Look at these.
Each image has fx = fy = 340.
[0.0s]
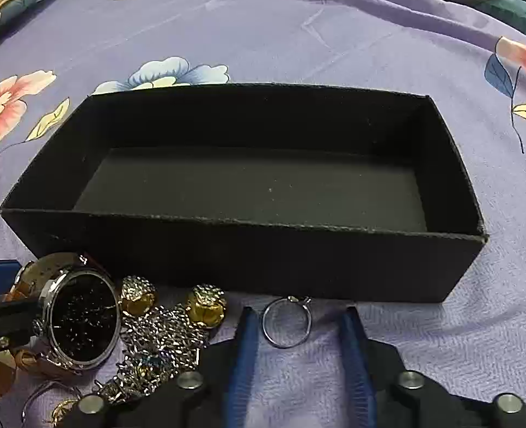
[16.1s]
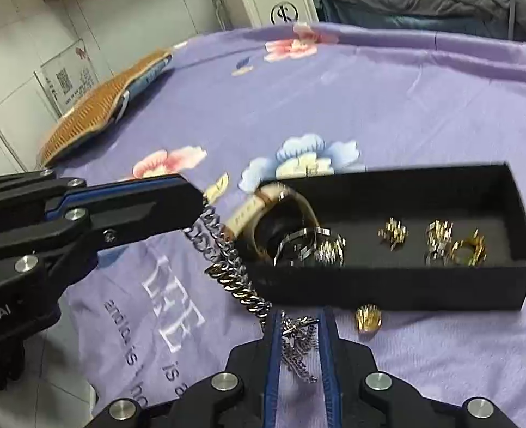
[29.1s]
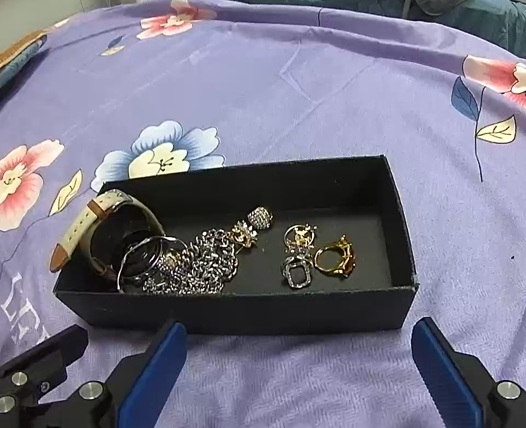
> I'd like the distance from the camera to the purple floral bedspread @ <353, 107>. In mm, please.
304 mm.
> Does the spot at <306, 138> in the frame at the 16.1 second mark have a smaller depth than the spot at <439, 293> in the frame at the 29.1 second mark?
No.
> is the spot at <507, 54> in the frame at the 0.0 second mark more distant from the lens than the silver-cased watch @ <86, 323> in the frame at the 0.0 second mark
Yes.
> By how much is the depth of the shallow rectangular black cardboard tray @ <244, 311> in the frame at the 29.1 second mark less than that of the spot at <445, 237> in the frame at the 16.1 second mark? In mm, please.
47 mm.
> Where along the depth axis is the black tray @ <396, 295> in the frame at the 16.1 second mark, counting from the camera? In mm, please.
176 mm.
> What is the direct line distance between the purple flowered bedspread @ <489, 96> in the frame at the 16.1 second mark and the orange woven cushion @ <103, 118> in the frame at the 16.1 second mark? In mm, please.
608 mm.
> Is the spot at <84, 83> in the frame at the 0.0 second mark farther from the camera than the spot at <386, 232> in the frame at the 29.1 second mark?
Yes.
